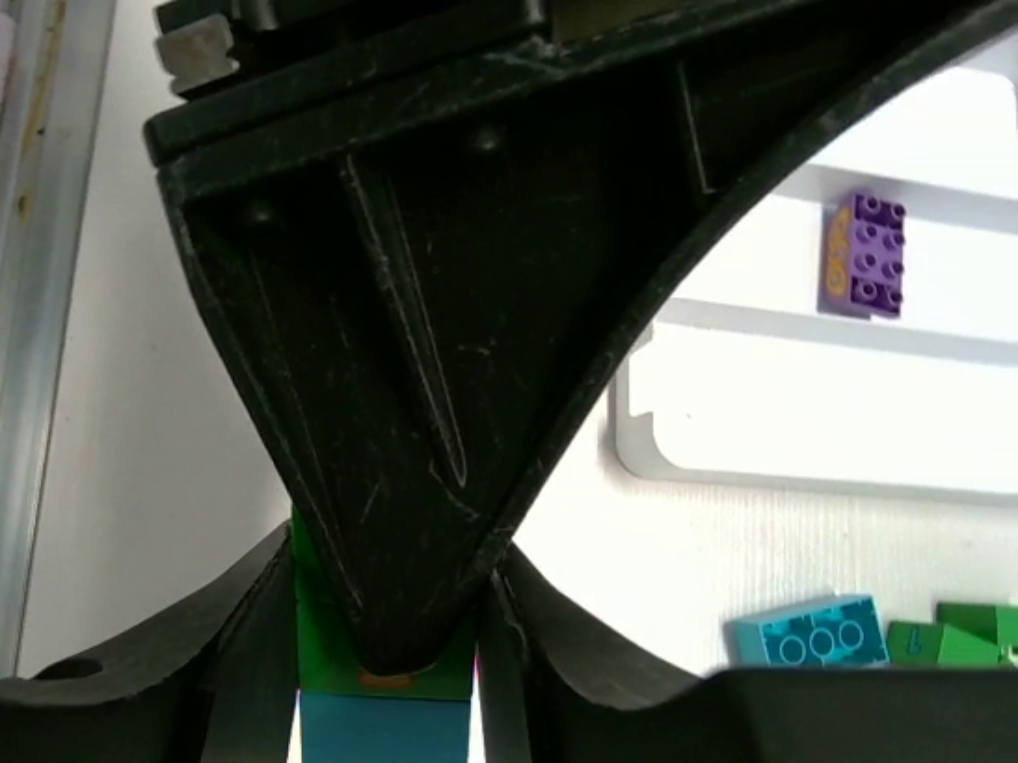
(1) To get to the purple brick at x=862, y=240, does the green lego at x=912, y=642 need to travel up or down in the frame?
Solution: up
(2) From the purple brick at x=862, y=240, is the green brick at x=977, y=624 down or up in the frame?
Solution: down
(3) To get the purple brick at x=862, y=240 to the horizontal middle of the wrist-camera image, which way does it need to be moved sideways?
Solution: left
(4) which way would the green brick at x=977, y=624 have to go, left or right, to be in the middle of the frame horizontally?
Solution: left
